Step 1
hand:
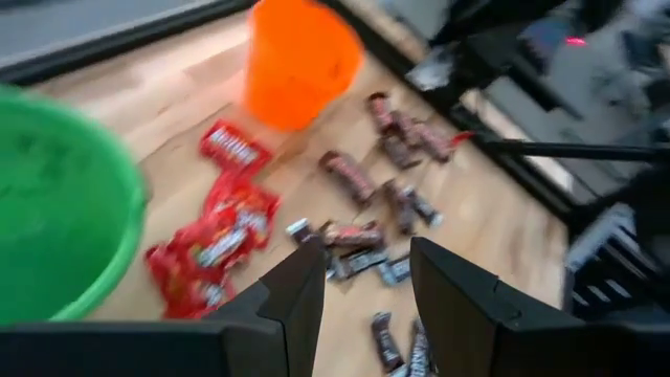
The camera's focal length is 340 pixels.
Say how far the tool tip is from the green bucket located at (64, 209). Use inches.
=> 11.7
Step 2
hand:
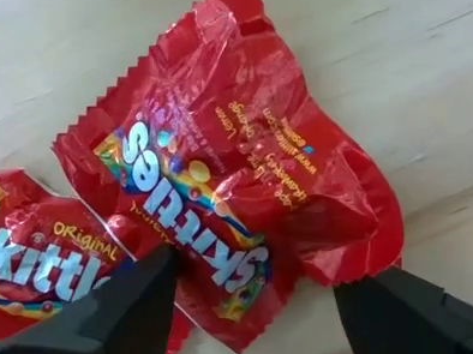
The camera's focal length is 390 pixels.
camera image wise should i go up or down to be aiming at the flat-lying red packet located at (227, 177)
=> up
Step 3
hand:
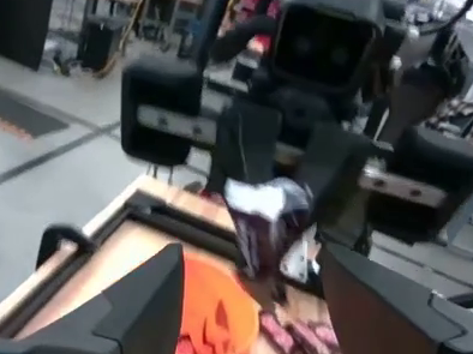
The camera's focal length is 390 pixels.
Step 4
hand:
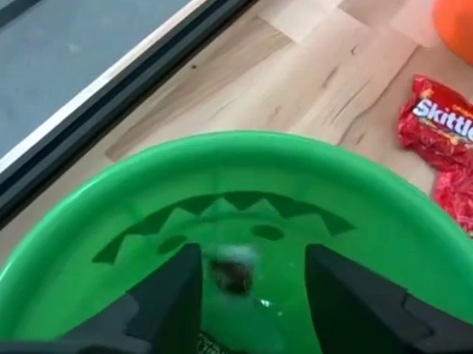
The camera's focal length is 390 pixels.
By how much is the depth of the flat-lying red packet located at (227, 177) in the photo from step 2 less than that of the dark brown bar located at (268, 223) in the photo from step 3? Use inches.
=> 2.3
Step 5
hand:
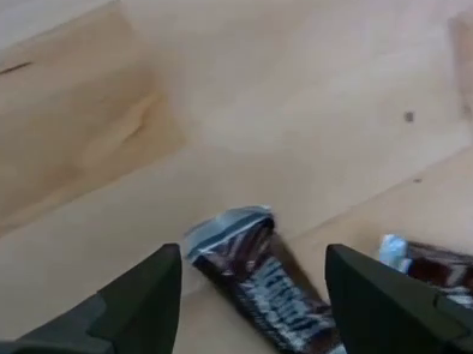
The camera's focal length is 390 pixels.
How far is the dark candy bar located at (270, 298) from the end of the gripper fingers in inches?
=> 0.8
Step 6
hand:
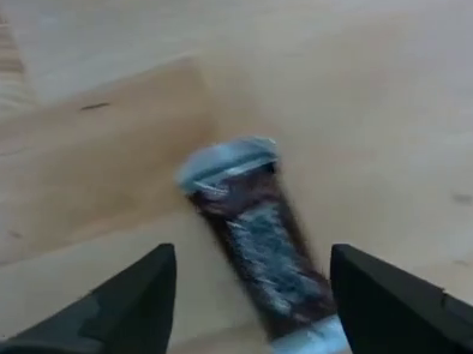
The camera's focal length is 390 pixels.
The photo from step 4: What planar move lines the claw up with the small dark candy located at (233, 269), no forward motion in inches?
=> left: 0.1, down: 2.1
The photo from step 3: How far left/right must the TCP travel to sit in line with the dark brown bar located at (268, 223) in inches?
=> right: 0.3
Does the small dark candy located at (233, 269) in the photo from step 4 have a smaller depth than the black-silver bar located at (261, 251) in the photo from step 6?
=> No
